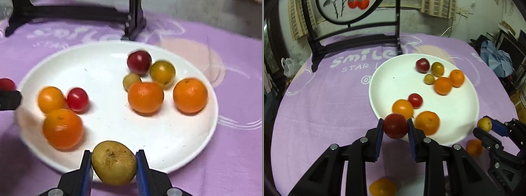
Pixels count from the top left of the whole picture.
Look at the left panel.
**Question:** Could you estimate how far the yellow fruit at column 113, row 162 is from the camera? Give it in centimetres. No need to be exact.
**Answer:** 10cm.

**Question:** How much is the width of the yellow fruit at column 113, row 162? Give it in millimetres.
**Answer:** 24mm.

